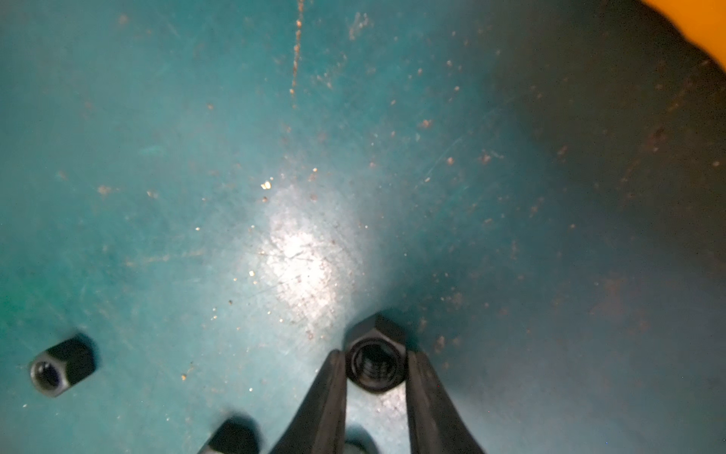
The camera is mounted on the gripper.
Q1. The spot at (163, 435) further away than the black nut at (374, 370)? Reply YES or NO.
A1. YES

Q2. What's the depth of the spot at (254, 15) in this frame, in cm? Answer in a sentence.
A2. Measured from the camera, the spot at (254, 15) is 9.0 cm away.

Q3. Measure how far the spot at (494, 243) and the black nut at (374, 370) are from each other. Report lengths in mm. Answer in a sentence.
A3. A string stretched from the spot at (494, 243) to the black nut at (374, 370) would measure 59 mm.

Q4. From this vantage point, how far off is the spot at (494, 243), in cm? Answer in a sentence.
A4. The camera is separated from the spot at (494, 243) by 8.9 cm.

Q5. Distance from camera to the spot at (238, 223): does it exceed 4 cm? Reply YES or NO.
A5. YES

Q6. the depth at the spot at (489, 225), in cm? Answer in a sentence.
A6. The range from the camera to the spot at (489, 225) is 8.8 cm.

